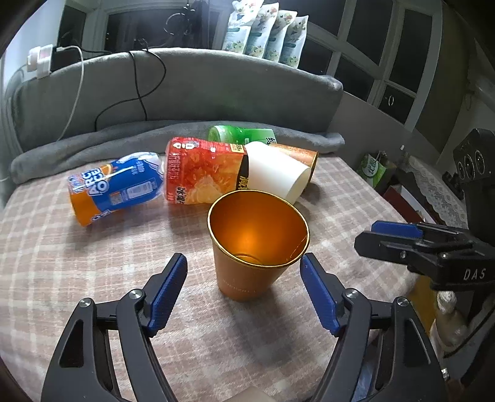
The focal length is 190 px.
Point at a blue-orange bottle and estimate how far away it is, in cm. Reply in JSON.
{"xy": [118, 189], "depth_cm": 18.1}
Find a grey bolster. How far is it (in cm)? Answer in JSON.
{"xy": [186, 90], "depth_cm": 30.4}
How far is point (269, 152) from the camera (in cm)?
25.4
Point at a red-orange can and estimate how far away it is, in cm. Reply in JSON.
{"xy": [204, 172], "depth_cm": 20.3}
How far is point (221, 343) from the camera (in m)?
0.134
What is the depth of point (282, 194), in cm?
23.4
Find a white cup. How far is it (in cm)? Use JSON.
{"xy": [275, 173], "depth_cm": 23.8}
